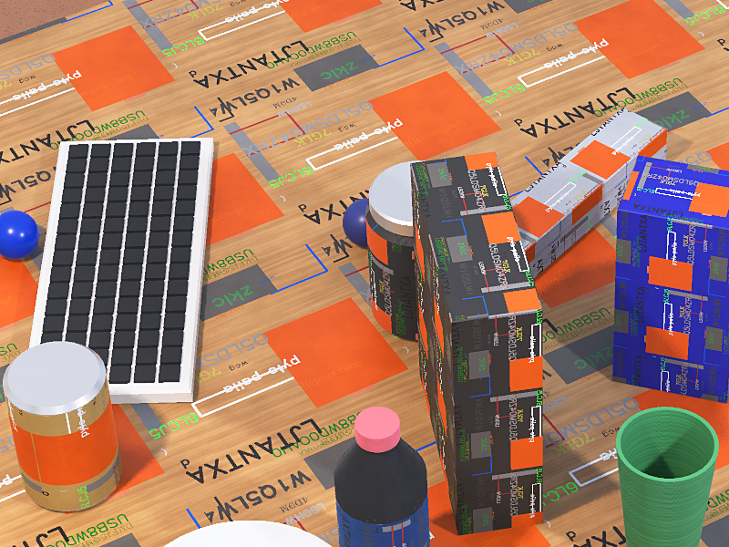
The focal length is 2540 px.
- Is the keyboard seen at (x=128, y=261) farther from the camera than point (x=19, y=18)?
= nope
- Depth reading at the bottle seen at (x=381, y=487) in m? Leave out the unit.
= 1.70
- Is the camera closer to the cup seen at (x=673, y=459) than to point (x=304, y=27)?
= yep
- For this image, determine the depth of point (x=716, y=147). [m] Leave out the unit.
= 2.13
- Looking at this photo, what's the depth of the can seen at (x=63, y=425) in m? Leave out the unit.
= 1.80
